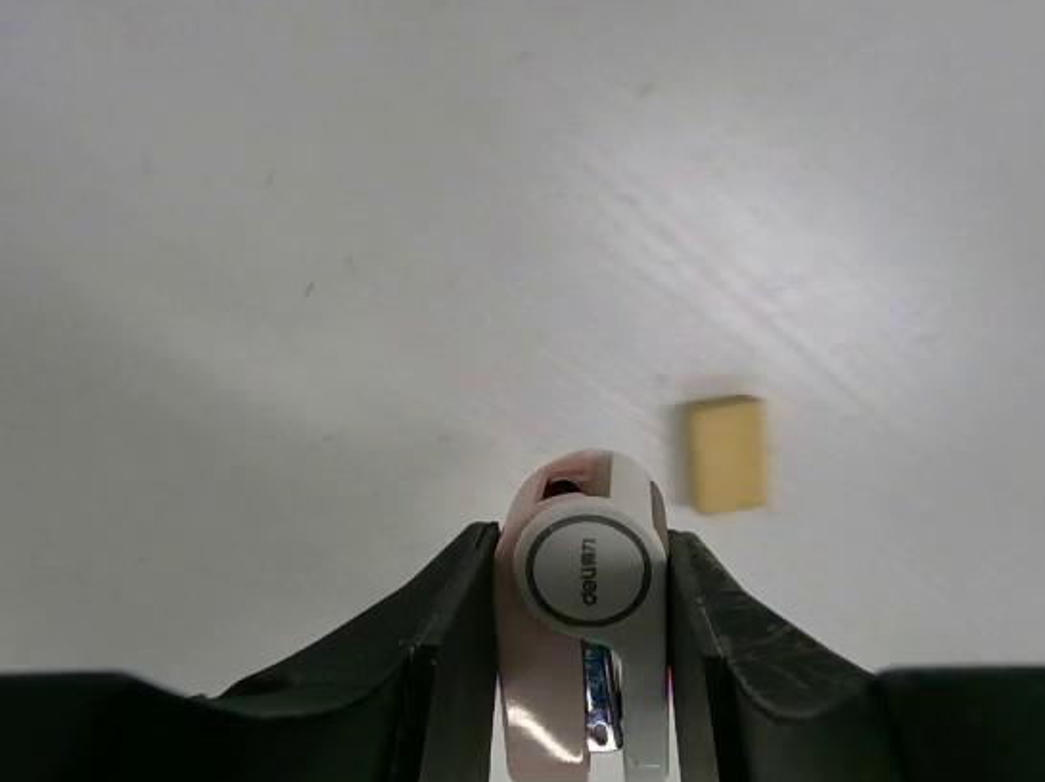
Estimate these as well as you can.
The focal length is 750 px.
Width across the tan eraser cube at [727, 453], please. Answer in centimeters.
2.3 centimeters
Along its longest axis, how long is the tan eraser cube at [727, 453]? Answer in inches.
1.3 inches
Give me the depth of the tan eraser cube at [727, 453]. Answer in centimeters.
21.5 centimeters
